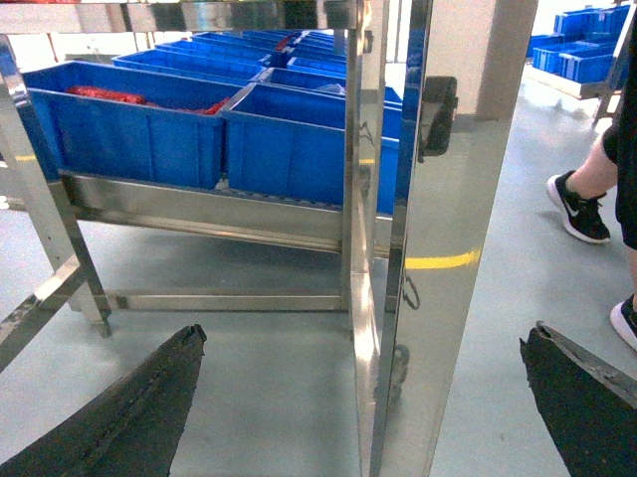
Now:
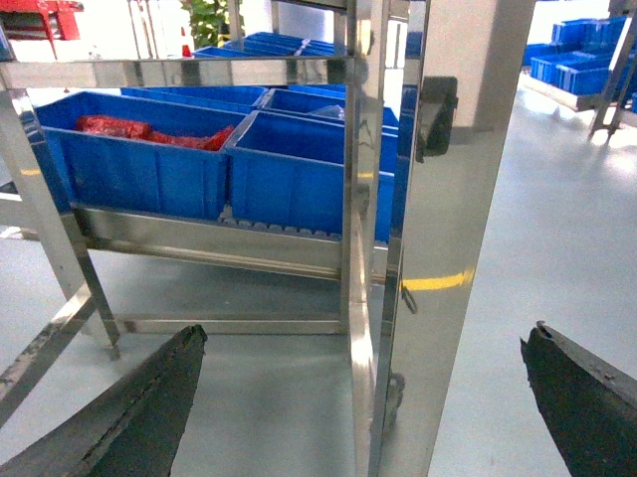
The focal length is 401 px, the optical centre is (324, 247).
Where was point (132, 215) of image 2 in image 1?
[124, 183]
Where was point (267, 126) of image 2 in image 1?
[265, 98]
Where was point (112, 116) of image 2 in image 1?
[105, 88]
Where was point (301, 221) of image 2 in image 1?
[300, 191]
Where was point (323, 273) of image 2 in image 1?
[324, 246]
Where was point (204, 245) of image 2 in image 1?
[199, 216]
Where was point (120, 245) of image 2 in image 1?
[111, 216]
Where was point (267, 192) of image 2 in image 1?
[265, 159]
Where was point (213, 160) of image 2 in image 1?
[208, 124]
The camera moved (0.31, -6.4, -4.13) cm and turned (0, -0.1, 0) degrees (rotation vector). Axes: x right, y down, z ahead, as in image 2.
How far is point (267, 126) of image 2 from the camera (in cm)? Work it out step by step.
Match in image 1: (265, 98)
Lens distortion: small
With the camera's turn undone = (265, 98) rotated by (0, 0.1, 0) degrees = (266, 98)
Disparity in y = 98 - 126 = -28 px
Pixels from centre = 98 - 247 = -149 px
Depth = (focal length * move down - pixels from centre * move ahead) / disparity = (401 * (-6.4) - (-149) * (-4.13)) / (-28) = (-2566.4 - 615.37) / (-28) = -3181.77 / (-28) = 113.6 cm
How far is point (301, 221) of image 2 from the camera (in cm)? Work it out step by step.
Match in image 1: (300, 191)
Lens distortion: small
With the camera's turn undone = (300, 191) rotated by (0, 0.1, 0) degrees = (301, 191)
Disparity in y = 191 - 221 = -30 px
Pixels from centre = 191 - 247 = -56 px
Depth = (focal length * move down - pixels from centre * move ahead) / disparity = (401 * (-6.4) - (-56) * (-4.13)) / (-30) = (-2566.4 - 231.28) / (-30) = -2797.68 / (-30) = 93.3 cm
